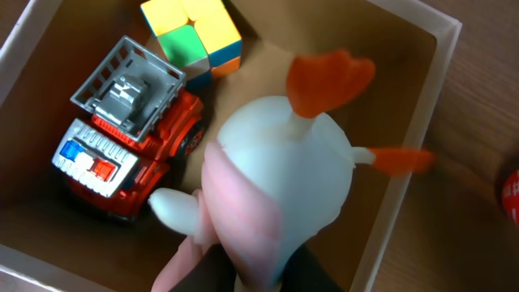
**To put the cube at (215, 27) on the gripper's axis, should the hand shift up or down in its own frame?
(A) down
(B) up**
B

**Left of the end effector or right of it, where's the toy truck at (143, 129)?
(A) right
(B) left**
B

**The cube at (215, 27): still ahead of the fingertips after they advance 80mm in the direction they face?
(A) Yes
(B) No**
A

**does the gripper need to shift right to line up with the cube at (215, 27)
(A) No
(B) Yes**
A

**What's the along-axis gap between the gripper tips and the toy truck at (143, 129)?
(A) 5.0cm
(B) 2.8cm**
A

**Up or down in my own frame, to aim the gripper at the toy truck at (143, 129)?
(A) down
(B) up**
B

